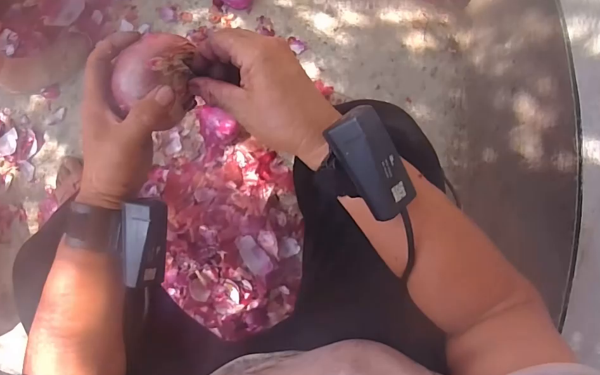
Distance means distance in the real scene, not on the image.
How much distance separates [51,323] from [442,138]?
82.8 centimetres

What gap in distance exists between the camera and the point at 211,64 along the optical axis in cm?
30.7

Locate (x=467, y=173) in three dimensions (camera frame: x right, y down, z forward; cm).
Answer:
(39.2, -3.9, 84.6)

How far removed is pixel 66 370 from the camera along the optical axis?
0.254 metres

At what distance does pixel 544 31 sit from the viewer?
58.0 centimetres

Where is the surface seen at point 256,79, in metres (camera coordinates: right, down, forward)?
(-0.028, -0.078, 0.270)

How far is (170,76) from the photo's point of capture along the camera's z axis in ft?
0.919

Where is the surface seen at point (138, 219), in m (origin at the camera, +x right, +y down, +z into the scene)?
(-0.117, 0.023, 0.266)

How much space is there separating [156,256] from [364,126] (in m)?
0.179

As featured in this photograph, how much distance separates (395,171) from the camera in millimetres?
241

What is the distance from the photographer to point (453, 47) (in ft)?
2.785

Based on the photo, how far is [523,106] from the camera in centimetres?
66.5

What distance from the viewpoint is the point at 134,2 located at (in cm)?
74.6

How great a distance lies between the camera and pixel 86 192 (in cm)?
27.4

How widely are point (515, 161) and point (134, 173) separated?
69.2cm
